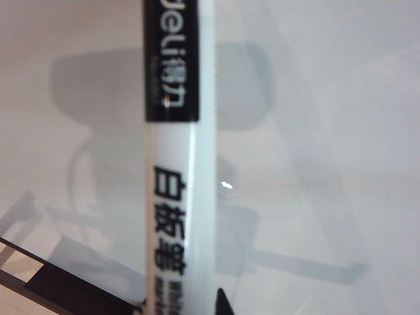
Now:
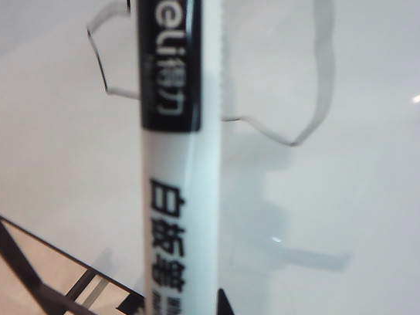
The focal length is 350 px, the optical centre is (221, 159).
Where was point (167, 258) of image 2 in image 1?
moved
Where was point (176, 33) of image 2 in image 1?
moved
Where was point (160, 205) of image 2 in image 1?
moved
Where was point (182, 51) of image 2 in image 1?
moved
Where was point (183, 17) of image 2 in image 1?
moved
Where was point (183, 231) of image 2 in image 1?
moved
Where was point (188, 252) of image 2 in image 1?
moved
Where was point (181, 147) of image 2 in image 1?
moved
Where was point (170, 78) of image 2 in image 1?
moved
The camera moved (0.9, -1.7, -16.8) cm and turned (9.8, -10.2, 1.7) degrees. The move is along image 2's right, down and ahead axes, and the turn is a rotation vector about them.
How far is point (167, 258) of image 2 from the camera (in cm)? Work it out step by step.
In image 1: it moved, so can't triangulate
Depth by eye ≈ 7.1 cm
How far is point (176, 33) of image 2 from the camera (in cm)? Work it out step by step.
In image 1: it moved, so can't triangulate
Depth by eye ≈ 6.4 cm
